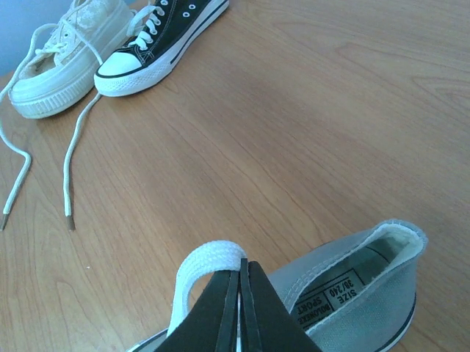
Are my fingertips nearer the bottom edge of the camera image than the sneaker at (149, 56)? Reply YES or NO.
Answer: YES
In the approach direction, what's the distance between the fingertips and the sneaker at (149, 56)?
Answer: about 31.4 cm
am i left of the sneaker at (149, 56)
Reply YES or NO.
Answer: NO
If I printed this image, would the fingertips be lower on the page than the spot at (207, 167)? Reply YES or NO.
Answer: YES
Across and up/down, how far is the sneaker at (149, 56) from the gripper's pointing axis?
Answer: left 11.4 cm; up 5.0 cm
